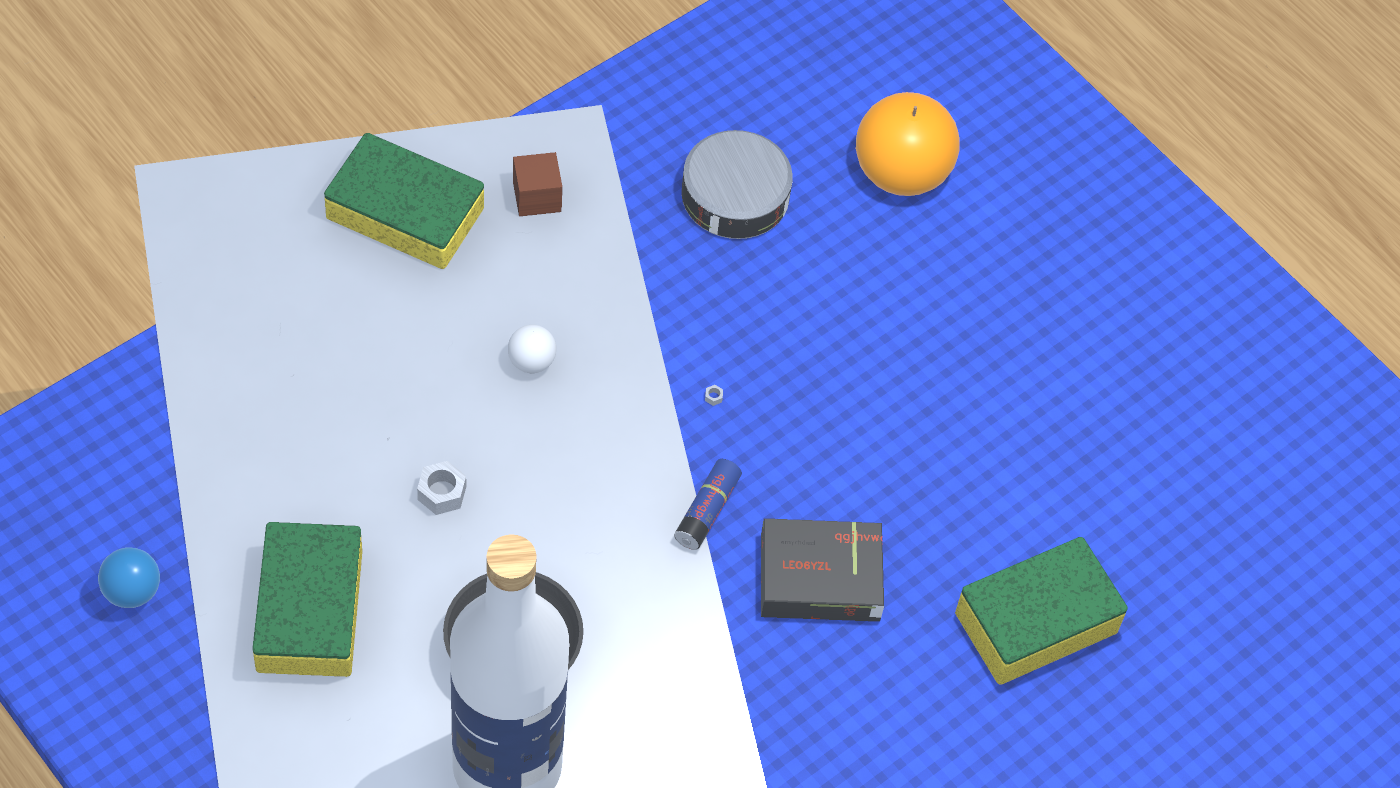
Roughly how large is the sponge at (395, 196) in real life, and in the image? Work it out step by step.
Real size ≈ 11.1 cm
Opposite edges: (338, 171), (469, 228)
Apparent size = √((469 - 338)² + (228 - 171)²) = 143 px
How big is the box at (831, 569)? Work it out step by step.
Real size ≈ 8.7 cm
Opposite edges: (761, 567), (882, 572)
Apparent size = √((882 - 761)² + (572 - 567)²) = 121 px
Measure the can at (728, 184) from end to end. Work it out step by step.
Real size ≈ 8.5 cm
Opposite edges: (682, 184), (791, 184)
Apparent size = 791 - 682 = 109 px
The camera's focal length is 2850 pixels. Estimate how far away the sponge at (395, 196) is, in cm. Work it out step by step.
Distance from the camera = focal length · real size / apparent size = 2850 · 11.1 / 143 = 221.2 cm
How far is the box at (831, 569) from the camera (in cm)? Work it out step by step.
Distance from the camera = focal length · real size / apparent size = 2850 · 8.7 / 121 = 204.9 cm
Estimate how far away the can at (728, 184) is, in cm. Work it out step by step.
Distance from the camera = focal length · real size / apparent size = 2850 · 8.5 / 109 = 222.2 cm
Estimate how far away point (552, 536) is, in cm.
207.0
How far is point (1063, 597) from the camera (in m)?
2.029
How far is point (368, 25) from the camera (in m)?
3.076
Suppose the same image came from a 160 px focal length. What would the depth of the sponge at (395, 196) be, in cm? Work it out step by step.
Distance from the camera = focal length · real size / apparent size = 160 · 11.1 / 143 = 12.4 cm
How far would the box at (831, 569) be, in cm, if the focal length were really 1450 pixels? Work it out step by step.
Distance from the camera = focal length · real size / apparent size = 1450 · 8.7 / 121 = 104.3 cm
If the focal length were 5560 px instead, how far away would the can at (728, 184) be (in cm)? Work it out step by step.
Distance from the camera = focal length · real size / apparent size = 5560 · 8.5 / 109 = 433.6 cm
